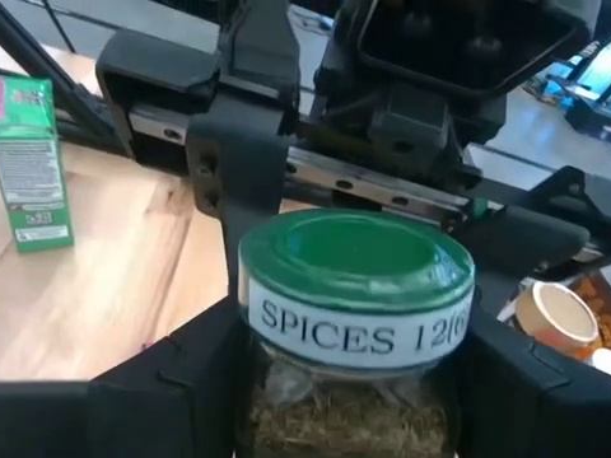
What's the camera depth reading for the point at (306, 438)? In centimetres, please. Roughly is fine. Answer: 7 cm.
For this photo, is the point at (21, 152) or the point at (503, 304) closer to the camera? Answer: The point at (503, 304).
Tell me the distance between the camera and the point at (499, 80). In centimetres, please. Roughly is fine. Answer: 12 cm.
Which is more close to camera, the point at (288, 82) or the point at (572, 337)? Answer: The point at (288, 82).
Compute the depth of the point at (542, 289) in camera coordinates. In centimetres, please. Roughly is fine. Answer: 34 cm.
